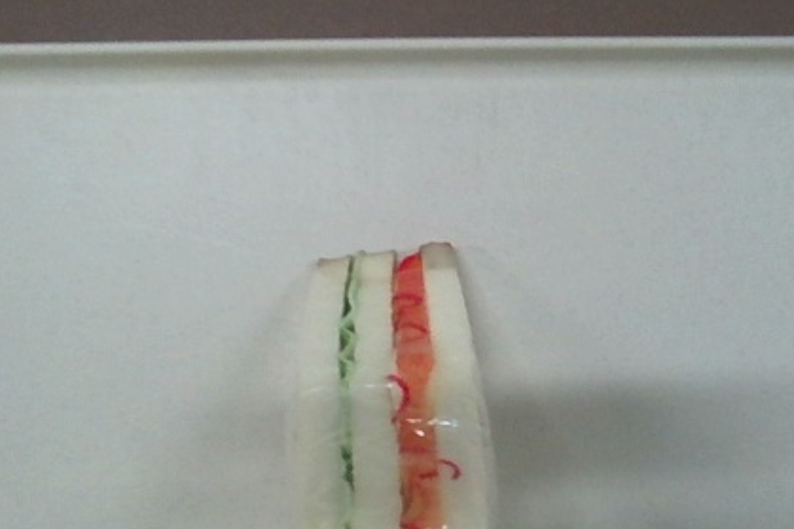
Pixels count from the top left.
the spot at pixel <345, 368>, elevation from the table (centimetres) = 4.3
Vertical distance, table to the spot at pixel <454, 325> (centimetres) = 3.1
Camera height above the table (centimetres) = 25.2
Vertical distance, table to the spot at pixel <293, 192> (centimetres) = 0.0
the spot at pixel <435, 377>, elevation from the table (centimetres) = 4.9
